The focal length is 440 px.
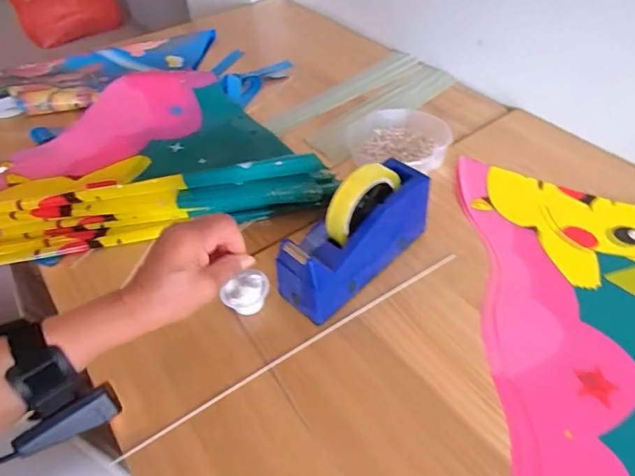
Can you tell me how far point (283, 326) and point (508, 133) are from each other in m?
0.519

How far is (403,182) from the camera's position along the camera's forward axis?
0.506m

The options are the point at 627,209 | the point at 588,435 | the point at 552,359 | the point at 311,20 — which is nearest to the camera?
the point at 588,435

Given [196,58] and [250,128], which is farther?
[196,58]

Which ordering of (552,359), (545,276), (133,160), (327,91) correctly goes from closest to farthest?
(552,359) → (545,276) → (133,160) → (327,91)

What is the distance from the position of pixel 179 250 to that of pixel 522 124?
2.102 feet

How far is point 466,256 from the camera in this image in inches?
21.61

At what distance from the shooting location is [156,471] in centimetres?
40.9

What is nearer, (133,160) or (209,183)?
(209,183)

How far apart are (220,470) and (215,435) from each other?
0.102ft

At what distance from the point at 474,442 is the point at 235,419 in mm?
230

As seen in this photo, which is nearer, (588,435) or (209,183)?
(588,435)

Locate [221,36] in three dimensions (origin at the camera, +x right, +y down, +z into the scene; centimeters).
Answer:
(-25.1, -53.2, 118.0)

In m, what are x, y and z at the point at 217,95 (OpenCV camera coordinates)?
(-0.184, -0.265, 0.834)

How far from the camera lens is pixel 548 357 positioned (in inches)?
17.62

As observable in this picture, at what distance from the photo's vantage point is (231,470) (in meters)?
0.413

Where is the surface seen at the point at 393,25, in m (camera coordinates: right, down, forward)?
(0.325, -0.899, 1.834)

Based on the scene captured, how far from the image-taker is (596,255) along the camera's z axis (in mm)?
537

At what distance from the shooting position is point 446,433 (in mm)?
406

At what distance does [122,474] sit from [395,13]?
179.7 cm

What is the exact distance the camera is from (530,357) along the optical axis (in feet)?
1.473

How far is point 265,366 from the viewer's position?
1.525 ft

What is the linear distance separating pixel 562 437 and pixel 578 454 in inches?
0.68
